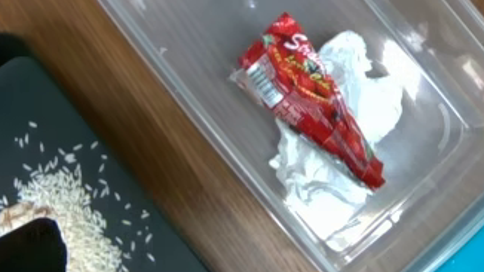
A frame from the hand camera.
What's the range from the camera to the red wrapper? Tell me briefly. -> Approximately 0.337m.
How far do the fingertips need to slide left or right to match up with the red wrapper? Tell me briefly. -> Around 0.007m left.
